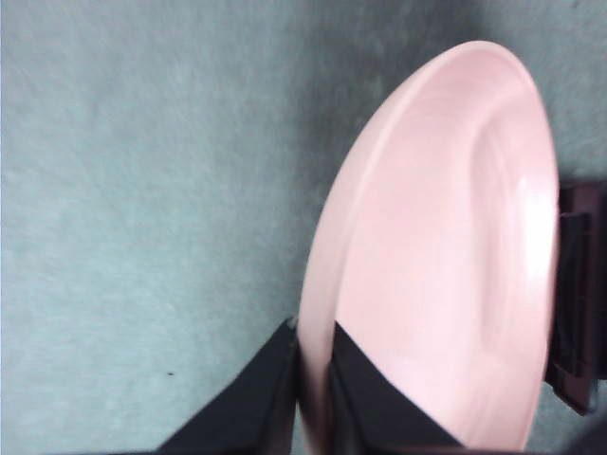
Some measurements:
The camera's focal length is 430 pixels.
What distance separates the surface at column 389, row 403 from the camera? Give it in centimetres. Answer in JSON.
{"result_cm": 8.0}
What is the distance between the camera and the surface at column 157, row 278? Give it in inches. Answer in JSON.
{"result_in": 11.2}
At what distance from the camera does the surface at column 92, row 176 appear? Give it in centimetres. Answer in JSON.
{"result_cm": 28.3}
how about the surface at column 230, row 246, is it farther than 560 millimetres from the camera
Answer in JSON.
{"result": false}
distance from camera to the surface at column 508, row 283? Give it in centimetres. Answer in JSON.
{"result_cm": 22.5}
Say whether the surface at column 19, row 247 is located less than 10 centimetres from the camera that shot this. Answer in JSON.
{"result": false}
